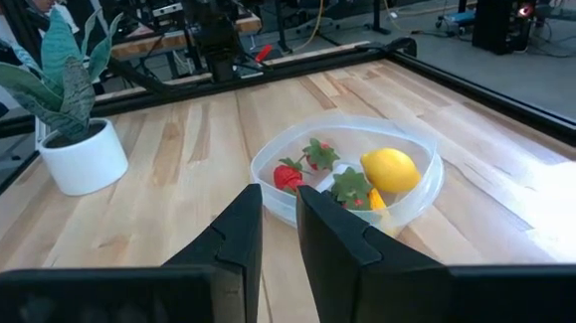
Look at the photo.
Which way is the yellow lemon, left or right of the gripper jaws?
right
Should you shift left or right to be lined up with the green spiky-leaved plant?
left
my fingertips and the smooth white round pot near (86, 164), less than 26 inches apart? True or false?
true
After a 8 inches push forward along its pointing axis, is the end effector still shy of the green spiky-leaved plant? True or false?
true
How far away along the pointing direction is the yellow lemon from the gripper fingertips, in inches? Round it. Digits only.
7
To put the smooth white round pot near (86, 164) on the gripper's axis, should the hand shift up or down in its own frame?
down
